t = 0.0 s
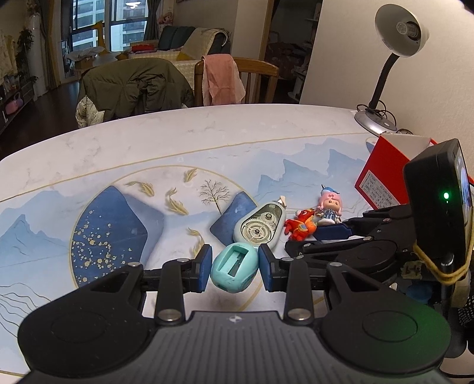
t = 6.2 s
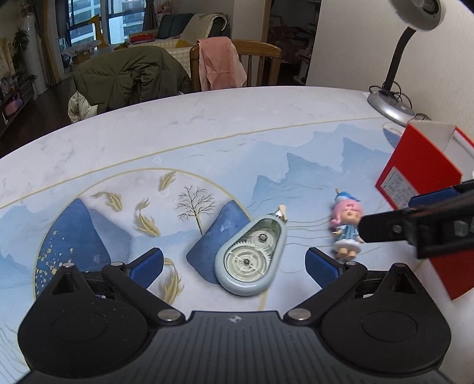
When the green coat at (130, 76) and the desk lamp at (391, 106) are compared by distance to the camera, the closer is the desk lamp.
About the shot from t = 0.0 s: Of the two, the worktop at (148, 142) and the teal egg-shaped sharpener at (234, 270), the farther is the worktop.
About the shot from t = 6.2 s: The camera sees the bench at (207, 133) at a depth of 32.1 cm.
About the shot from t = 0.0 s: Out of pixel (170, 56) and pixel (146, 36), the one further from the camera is pixel (146, 36).
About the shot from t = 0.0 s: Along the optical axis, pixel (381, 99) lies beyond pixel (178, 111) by 24.7 cm.
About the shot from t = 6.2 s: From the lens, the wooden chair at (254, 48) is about 87.0 cm away.
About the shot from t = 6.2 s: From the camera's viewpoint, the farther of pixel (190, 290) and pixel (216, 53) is pixel (216, 53).
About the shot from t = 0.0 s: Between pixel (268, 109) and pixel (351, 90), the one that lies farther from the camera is pixel (351, 90).
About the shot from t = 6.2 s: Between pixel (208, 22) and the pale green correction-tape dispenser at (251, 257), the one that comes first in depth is the pale green correction-tape dispenser at (251, 257).
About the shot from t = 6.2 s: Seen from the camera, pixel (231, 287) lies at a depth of 16.1 cm.
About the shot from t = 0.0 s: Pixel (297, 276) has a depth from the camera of 8.5 cm.
